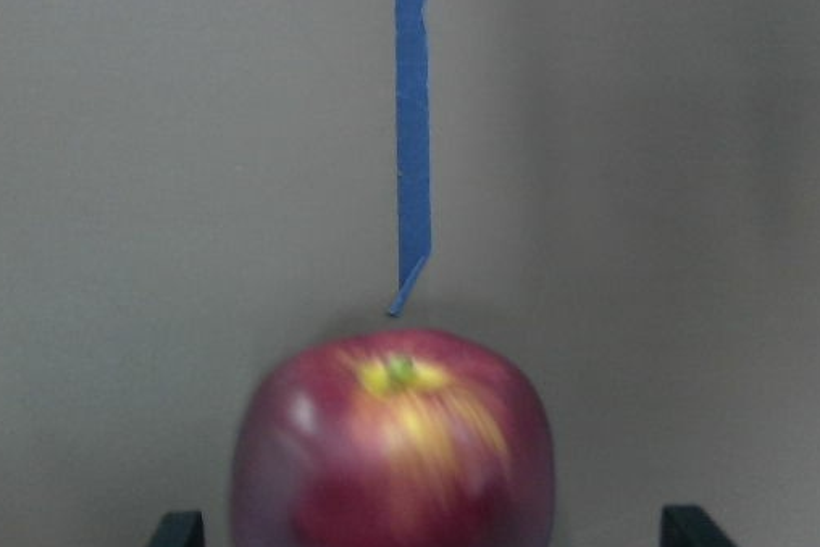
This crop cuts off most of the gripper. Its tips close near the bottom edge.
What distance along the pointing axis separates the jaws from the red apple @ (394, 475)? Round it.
About 1 in.
